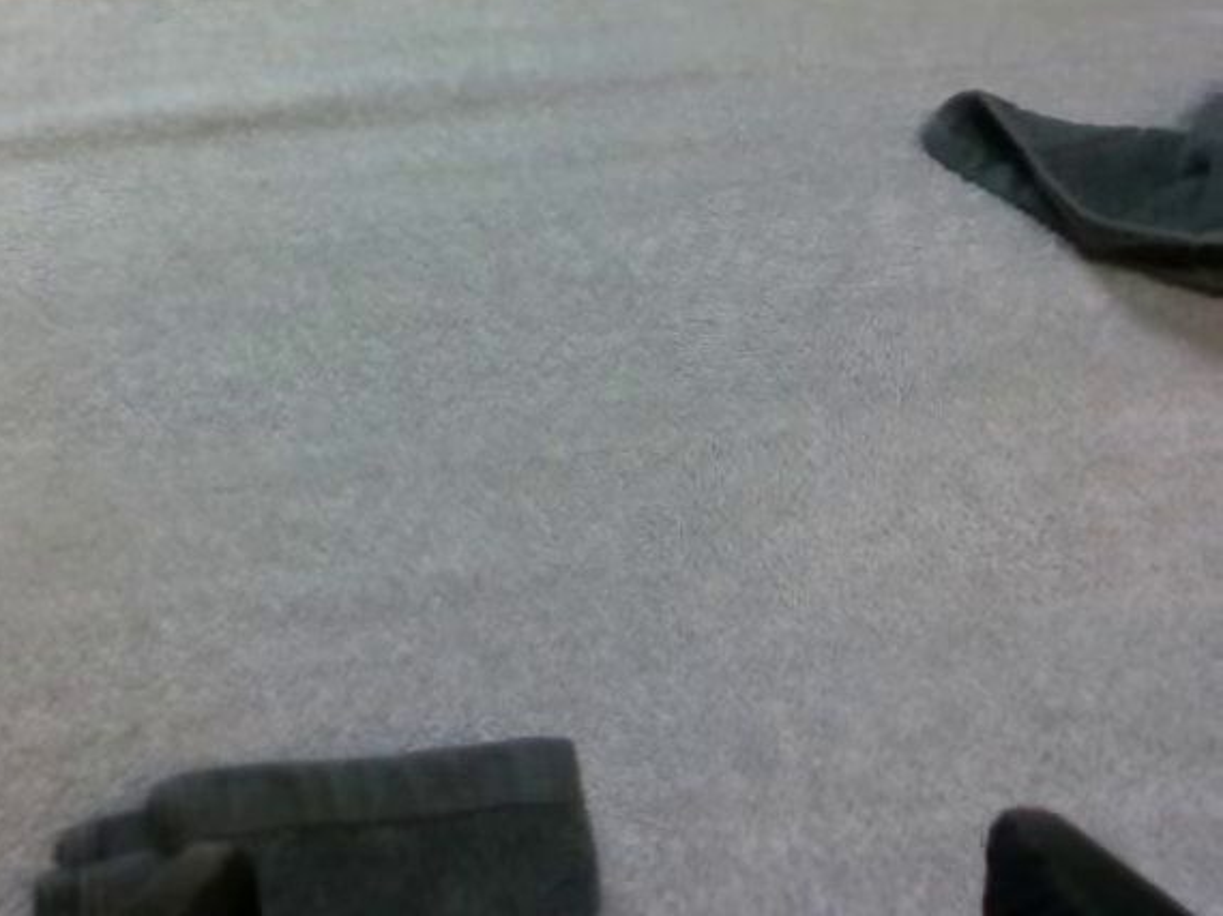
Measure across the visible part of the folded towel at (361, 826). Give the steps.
Physical size ≈ 12.1 cm
Endpoints: (76, 826), (591, 826)
Size in the image = 591 − 76 = 515 px
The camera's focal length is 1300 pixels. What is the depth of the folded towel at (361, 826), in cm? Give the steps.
Depth = focal length × physical size ÷ size in the image = 1300 × 12.1 ÷ 515 = 30.5 cm
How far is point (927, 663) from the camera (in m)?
0.35
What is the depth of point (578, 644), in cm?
34.0
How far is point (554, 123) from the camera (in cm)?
40.3
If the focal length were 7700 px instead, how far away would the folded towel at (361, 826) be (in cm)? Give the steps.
Depth = focal length × physical size ÷ size in the image = 7700 × 12.1 ÷ 515 = 180.9 cm
